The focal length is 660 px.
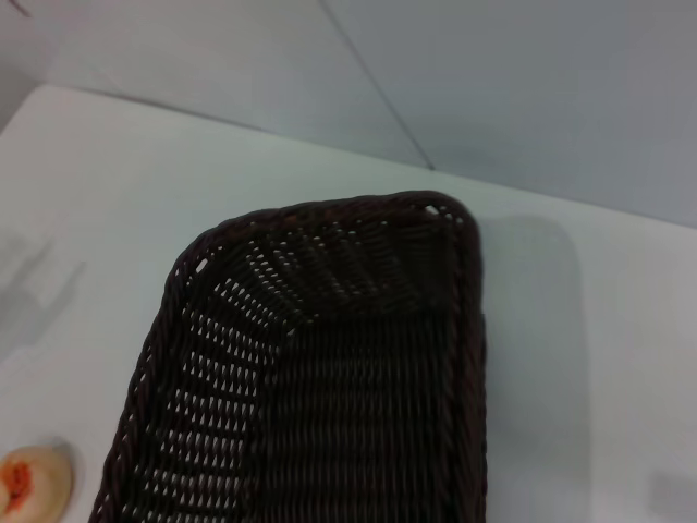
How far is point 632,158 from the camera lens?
33.3 centimetres

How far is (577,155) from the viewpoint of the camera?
35.3 cm

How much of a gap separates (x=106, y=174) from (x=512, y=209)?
1.317 feet

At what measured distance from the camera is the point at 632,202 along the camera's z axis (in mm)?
374

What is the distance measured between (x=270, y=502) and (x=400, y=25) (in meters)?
0.279

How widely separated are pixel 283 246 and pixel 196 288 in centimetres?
5.8

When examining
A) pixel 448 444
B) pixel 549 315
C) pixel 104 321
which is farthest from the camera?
pixel 104 321

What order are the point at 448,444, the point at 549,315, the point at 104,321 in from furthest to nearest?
the point at 104,321 → the point at 549,315 → the point at 448,444

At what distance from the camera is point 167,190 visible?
577 mm

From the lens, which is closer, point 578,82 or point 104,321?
point 578,82

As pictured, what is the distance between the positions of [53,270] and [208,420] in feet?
0.979

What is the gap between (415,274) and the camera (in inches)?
14.84

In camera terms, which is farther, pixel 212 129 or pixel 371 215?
pixel 212 129

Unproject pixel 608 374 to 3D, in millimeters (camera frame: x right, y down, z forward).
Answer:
(134, 59, 354)

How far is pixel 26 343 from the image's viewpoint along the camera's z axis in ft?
1.901

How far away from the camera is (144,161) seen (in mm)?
613

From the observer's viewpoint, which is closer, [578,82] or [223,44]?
[578,82]

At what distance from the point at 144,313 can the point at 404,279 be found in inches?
9.30

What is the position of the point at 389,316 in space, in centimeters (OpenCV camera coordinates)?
(2.1, 3.4, 42.1)

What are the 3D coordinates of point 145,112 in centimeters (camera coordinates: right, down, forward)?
(-20.7, -14.8, 65.3)

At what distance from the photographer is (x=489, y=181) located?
436 millimetres

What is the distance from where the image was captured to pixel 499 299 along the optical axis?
40.2 centimetres

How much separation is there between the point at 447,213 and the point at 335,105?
0.153 metres
